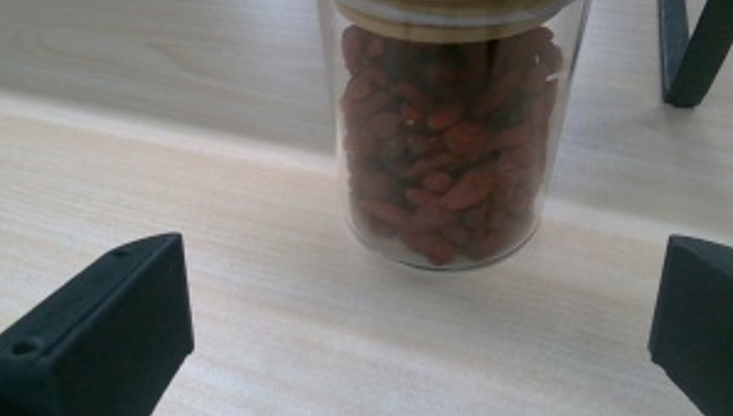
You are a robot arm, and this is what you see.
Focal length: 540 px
<question>Tell me how far into the scene the point at [534, 57] sits, measured from the camera. Tell me briefly.</question>
<answer>About 15.3 centimetres from the camera.</answer>
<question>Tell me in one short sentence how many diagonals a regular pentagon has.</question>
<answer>A regular pentagon has five diagonals.</answer>
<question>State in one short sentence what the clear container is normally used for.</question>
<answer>It is normally used for storing dry food and keeping it fresh.</answer>
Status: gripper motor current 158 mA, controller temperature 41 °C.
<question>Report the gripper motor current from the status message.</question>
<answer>158 mA</answer>
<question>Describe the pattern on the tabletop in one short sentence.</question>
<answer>The tabletop has a pale, fine wood-grain pattern.</answer>
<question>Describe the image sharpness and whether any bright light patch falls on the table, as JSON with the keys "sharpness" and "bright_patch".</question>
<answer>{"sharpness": "slightly soft", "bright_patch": true}</answer>
<question>How far back from the lens is the point at [289, 382]? Tell me briefly.</question>
<answer>Approximately 18.0 centimetres.</answer>
